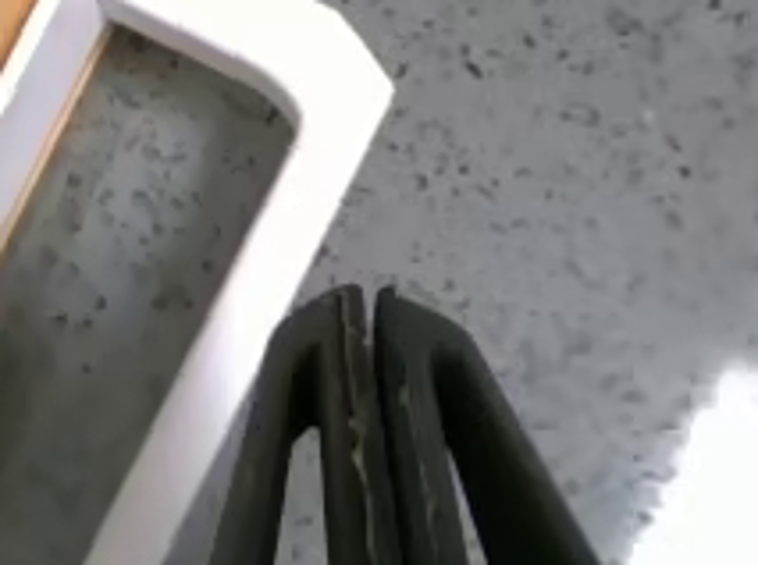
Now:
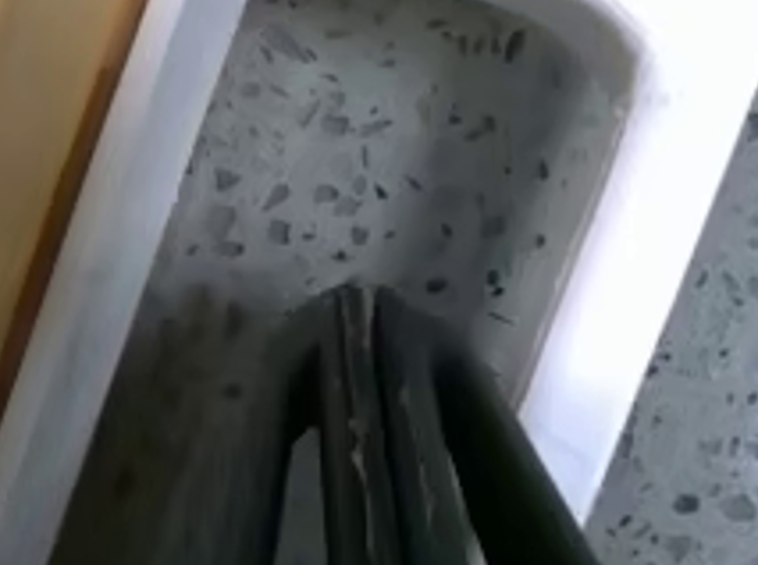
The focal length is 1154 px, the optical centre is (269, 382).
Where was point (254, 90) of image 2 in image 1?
[99, 123]
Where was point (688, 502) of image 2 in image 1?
hidden
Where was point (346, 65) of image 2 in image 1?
[161, 115]
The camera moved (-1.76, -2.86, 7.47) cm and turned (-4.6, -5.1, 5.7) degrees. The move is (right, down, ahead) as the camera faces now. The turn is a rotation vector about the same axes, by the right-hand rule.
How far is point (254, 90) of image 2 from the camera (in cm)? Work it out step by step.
In image 1: (99, 123)
Lens distortion: small
Corrected for the turn = (99, 123) rotated by (4.6, 5.1, -5.7) degrees = (171, 40)
Disparity in x = 171 - 254 = -83 px
Pixels from centre = 171 - 269 = -98 px
Depth = (focal length · move right - pixels from centre · move ahead) / disparity = (1154 · (-1.76) - (-98) · 7.47) / (-83) = (-2031.04 - (-732.06)) / (-83) = -1298.98 / (-83) = 15.7 cm
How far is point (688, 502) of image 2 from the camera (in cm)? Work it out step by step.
In image 1: hidden, so can't triangulate
Depth ≈ 15.0 cm
